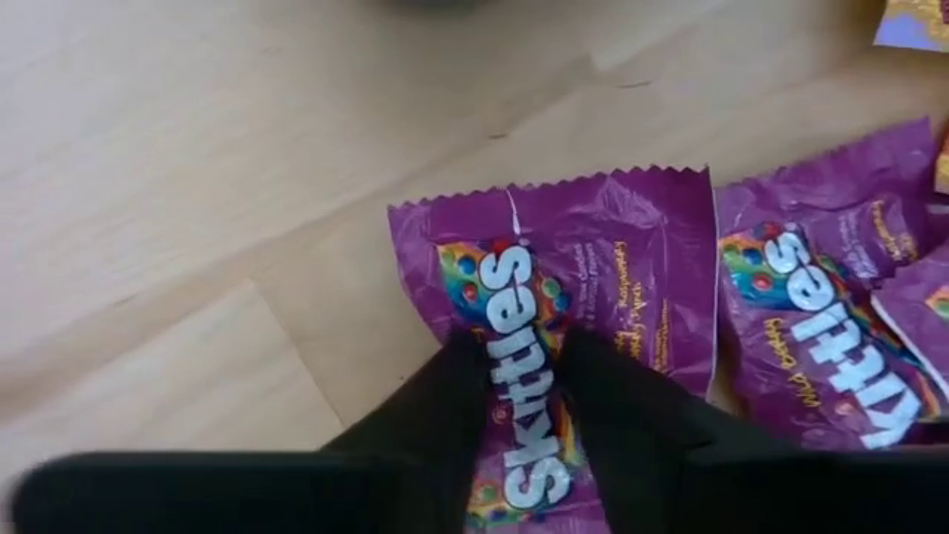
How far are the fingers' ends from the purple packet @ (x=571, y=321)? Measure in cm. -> 1.9 centimetres.
